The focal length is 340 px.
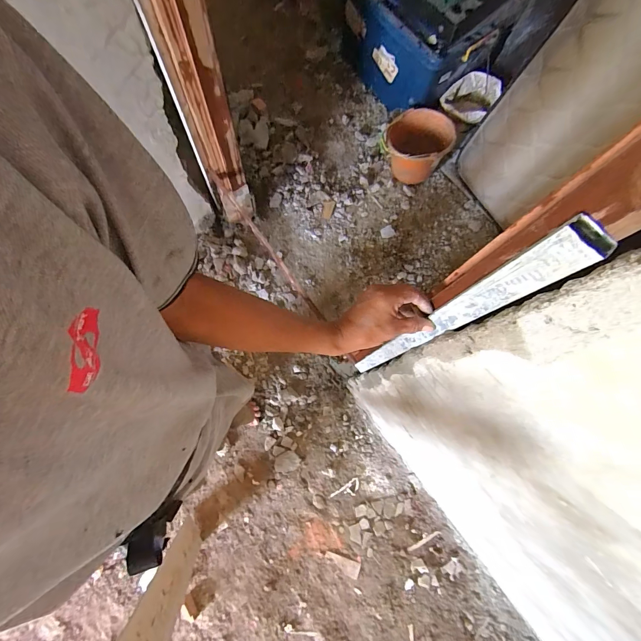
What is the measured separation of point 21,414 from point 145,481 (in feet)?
0.692

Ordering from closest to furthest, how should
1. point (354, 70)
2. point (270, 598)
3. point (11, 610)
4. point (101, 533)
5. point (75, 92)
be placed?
point (75, 92)
point (11, 610)
point (101, 533)
point (270, 598)
point (354, 70)

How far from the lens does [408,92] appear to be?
159.1 centimetres

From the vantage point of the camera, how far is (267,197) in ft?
5.067

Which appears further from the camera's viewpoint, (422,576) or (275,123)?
(275,123)

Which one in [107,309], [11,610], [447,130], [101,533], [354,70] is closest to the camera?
[107,309]

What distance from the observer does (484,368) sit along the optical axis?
15.65 inches

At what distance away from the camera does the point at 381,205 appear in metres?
1.616

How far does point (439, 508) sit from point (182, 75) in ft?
5.292

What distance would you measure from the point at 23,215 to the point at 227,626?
1.603 m

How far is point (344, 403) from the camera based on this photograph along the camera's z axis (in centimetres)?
141.5

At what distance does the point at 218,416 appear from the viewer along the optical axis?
0.510 meters

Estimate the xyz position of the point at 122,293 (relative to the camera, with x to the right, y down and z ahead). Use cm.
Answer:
(-13.6, -1.8, 23.0)

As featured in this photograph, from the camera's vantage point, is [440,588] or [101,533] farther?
[440,588]

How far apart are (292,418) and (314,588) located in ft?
2.078

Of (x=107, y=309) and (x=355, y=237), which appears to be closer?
(x=107, y=309)

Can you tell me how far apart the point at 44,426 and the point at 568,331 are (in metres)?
0.362

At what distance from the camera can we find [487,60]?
1.487 metres

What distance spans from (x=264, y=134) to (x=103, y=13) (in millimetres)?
964

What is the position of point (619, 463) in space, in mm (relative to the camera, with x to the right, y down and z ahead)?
(258, 124, 303)

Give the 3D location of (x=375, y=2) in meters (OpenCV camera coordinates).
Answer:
(0.220, -1.277, 1.430)

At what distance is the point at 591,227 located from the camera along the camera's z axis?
0.245 metres

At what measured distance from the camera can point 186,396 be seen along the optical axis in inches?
12.98
